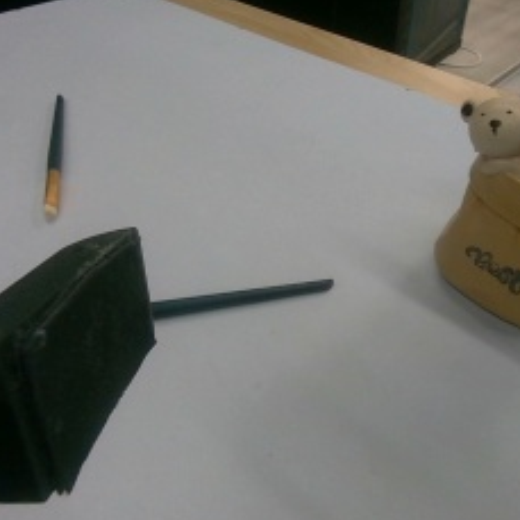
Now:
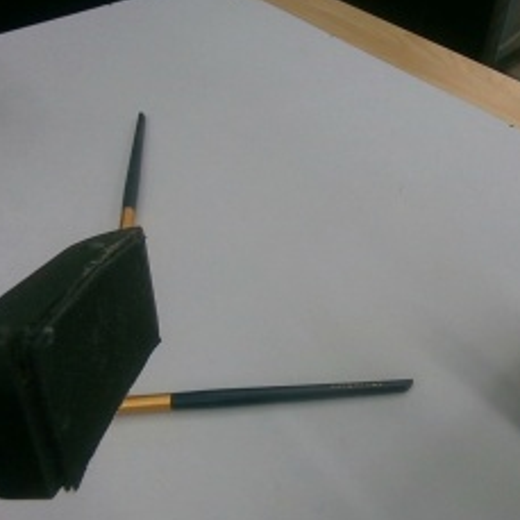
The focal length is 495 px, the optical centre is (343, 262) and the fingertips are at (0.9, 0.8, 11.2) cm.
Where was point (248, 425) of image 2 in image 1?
[187, 329]
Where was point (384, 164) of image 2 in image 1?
[297, 125]
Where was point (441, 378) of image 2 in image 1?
[357, 275]
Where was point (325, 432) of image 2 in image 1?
[258, 328]
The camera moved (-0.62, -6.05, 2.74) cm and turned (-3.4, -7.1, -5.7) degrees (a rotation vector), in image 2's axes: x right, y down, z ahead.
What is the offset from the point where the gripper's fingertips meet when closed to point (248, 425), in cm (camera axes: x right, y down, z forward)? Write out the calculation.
Same point in image 1: (187, 329)
Lens distortion: small
With the camera's turn undone = (187, 329) rotated by (3.4, 7.1, 5.7) degrees = (249, 285)
Disparity in y = 285 - 425 = -140 px
Pixels from centre = 285 - 262 = 23 px
Depth = (focal length × move down - pixels from centre × move ahead) / disparity = (495 × (-6.05) - 23 × 2.74) / (-140) = (-2994.75 - 63.02) / (-140) = -3057.77 / (-140) = 21.8 cm
Right of the camera = (x - centre x) × depth / focal length = (248 - 343) × 21.8 / 495 = -4.2 cm
Down from the camera = (y - centre y) × depth / focal length = (425 - 262) × 21.8 / 495 = 7.2 cm
From the fingertips = (right, down, depth) - fingertips = (-4.2, 7.2, 21.8) - (0.9, 0.8, 11.2) = (-5.1, 6.4, 10.6) cm
Between the fingers? no
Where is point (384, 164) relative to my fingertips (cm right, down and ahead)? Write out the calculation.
Same point in image 1: (297, 125)
Lens distortion: small
With the camera's turn undone = (297, 125) rotated by (3.4, 7.1, 5.7) degrees = (374, 92)
Disparity in y = 92 - 164 = -72 px
Pixels from centre = 92 - 262 = -170 px
Depth = (focal length × move down - pixels from centre × move ahead) / disparity = (495 × (-6.05) - (-170) × 2.74) / (-72) = (-2994.75 - (-465.8)) / (-72) = -2528.95 / (-72) = 35.1 cm
Right of the camera = (x - centre x) × depth / focal length = (384 - 343) × 35.1 / 495 = 2.9 cm
Down from the camera = (y - centre y) × depth / focal length = (164 - 262) × 35.1 / 495 = -6.9 cm
From the fingertips = (right, down, depth) - fingertips = (2.9, -6.9, 35.1) - (0.9, 0.8, 11.2) = (2.0, -7.7, 23.9) cm
Between the fingers? no
